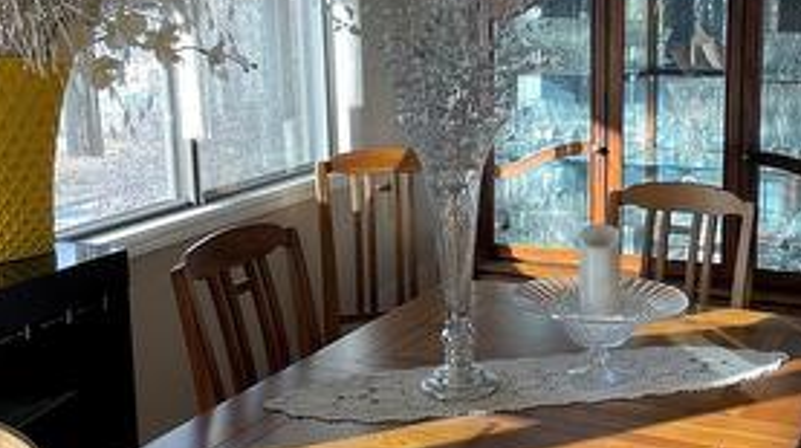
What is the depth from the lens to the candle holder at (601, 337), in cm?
201.4
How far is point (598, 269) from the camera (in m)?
1.945
